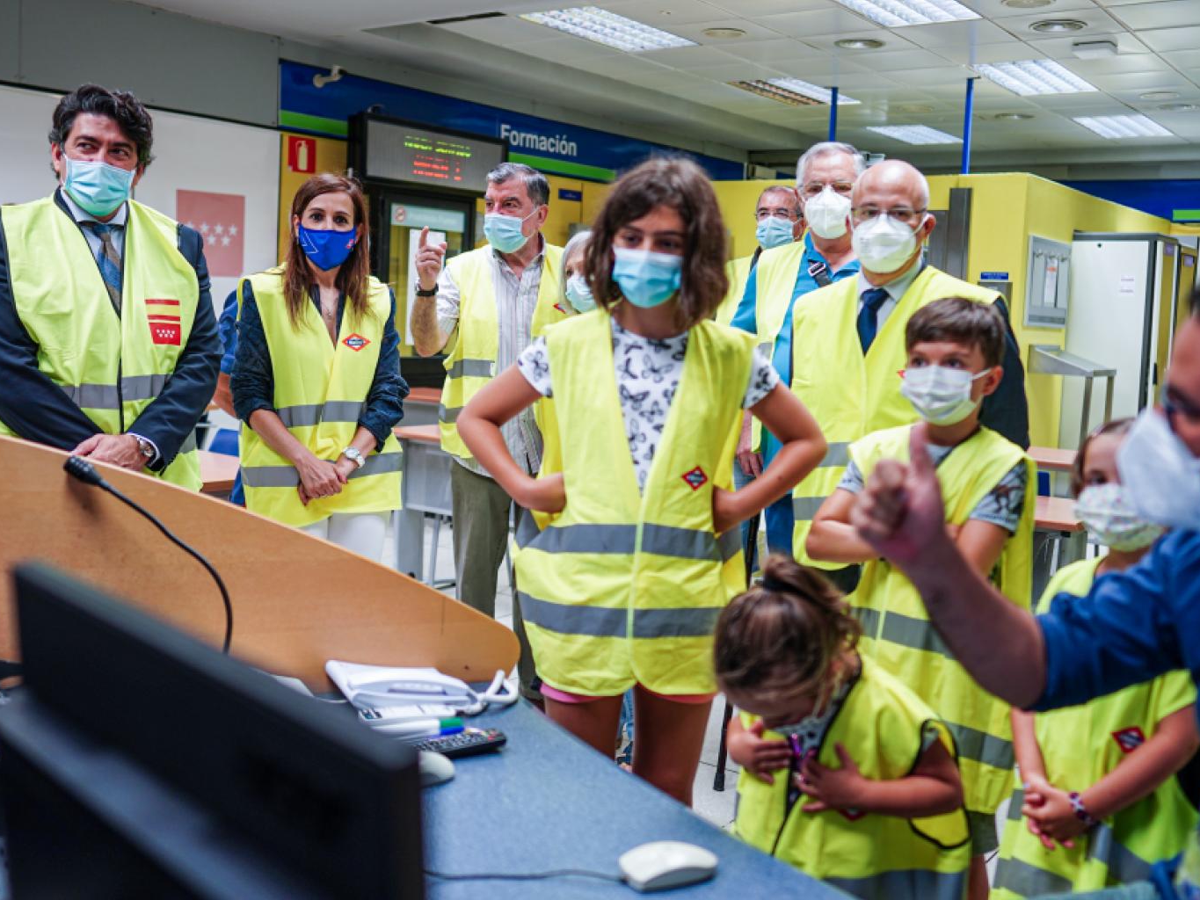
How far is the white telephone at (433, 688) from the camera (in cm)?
161.4
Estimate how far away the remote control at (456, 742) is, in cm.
144.1
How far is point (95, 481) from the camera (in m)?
1.544
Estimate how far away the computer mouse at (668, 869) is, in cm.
112.6
